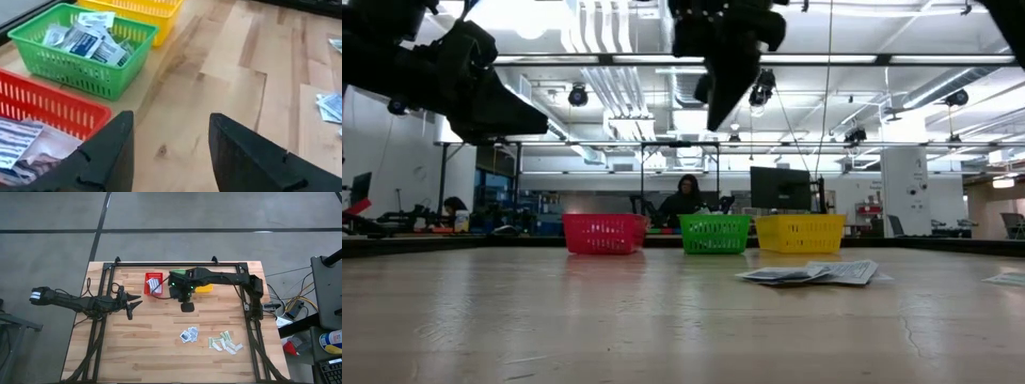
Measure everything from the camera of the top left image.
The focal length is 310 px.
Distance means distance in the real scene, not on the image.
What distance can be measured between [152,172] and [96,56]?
146 millimetres

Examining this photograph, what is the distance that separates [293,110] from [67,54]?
275 mm

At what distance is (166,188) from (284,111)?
187 mm

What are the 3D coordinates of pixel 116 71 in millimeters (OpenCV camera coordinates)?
(-57, -26, 324)

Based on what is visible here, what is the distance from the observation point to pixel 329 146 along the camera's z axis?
351 millimetres

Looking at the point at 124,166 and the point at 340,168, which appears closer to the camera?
the point at 124,166

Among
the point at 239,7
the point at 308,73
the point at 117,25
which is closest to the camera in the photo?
the point at 117,25

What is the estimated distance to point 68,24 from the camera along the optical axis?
43.2 centimetres

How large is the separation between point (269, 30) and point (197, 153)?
33.4 cm

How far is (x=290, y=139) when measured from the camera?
1.157 feet

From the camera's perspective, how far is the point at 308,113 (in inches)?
15.41

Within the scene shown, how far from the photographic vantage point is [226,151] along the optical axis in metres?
0.091

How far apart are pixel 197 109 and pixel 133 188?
0.130 metres

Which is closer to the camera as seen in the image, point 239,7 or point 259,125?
point 259,125

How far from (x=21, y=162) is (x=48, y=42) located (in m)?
0.171

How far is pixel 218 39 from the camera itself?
0.514 metres

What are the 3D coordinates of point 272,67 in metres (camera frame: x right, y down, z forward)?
(0.147, -0.042, 0.467)

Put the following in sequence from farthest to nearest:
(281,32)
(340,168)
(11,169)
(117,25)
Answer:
(281,32) > (117,25) > (340,168) > (11,169)

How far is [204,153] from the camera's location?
321mm

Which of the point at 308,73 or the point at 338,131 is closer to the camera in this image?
the point at 338,131

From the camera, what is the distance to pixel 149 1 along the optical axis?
0.531 metres

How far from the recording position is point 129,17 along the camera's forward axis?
1.442ft

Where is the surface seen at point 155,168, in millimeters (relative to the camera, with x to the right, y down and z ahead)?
(-15, 68, 299)
